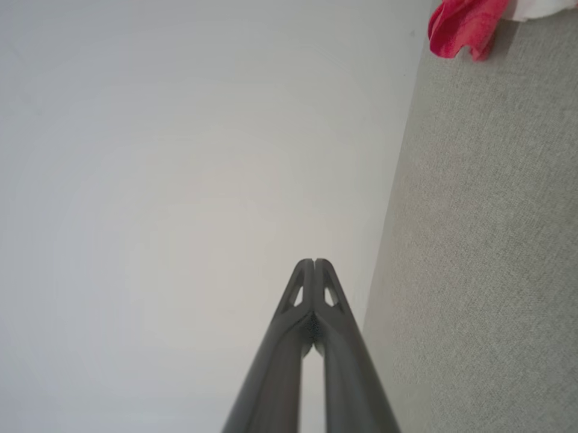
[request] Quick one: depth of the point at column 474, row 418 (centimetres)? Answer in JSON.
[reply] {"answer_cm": 17.8}
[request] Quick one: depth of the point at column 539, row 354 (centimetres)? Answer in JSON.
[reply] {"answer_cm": 13.4}
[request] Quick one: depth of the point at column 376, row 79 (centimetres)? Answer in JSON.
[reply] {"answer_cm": 52.3}
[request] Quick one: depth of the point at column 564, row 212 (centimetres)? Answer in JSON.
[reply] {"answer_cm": 12.7}
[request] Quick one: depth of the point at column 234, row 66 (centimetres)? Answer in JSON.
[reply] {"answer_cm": 51.6}
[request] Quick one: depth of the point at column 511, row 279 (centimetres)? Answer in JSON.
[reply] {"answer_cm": 15.5}
